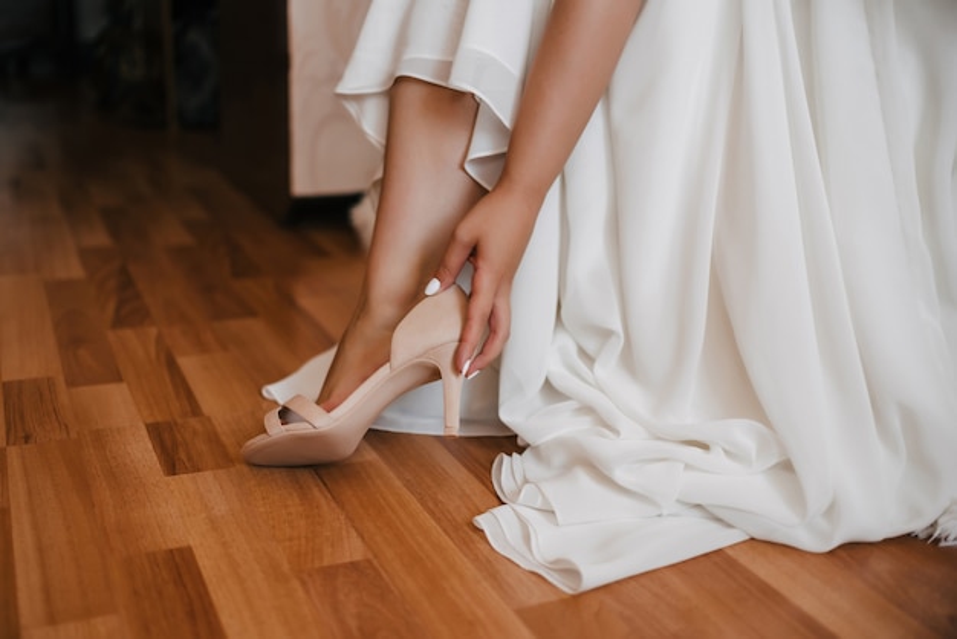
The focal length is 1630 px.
Operator: Work out how far the nude high heel shoe at column 373, row 393 is from the camera's viewpoint. [m] No need to be exact. Answer in JSON.
Robot: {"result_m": 1.3}
Operator: Does the nude high heel shoe at column 373, row 393 surpass 0.04 m in width? Answer in JSON.
Robot: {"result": true}
